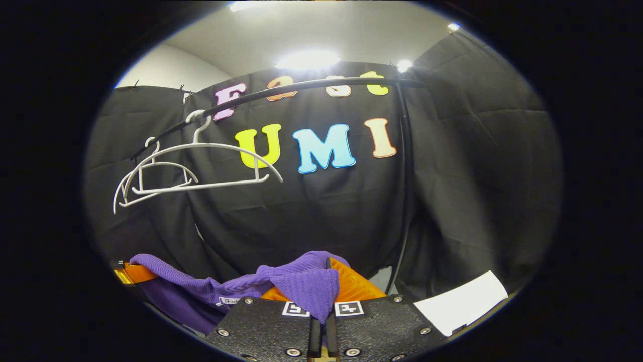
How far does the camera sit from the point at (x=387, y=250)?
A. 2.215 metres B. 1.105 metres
B. 1.105 metres
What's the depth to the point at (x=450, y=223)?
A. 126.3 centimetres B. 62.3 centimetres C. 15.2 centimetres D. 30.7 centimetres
B. 62.3 centimetres
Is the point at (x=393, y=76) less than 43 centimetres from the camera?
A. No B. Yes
A. No
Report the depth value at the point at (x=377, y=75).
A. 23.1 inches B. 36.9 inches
B. 36.9 inches
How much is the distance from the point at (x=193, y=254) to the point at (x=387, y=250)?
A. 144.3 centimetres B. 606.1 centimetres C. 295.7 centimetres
A. 144.3 centimetres
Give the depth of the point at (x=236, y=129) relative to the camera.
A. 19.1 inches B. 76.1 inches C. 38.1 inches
C. 38.1 inches
